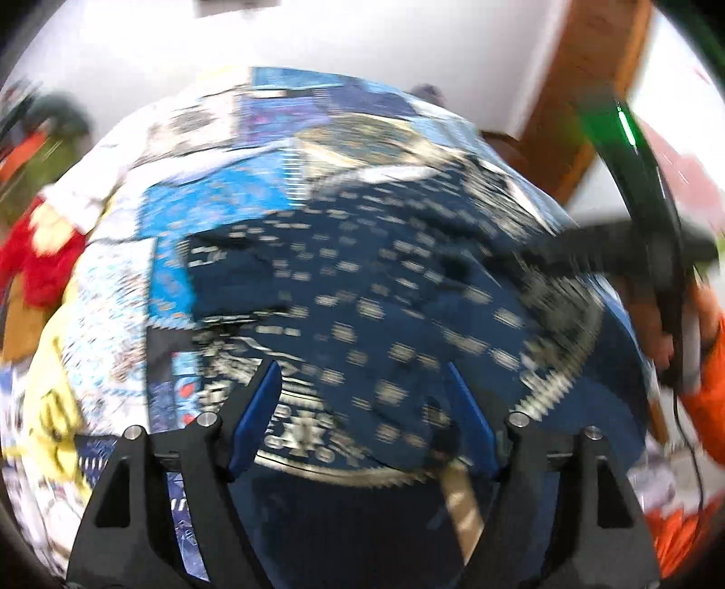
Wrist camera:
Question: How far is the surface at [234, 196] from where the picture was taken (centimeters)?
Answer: 36.7 cm

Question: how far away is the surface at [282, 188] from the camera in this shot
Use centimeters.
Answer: 37.6 cm

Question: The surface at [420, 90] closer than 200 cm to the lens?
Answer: Yes

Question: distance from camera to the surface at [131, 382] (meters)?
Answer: 0.197 m

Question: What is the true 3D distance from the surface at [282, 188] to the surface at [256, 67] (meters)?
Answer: 0.542 m

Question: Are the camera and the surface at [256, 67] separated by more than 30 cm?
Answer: Yes

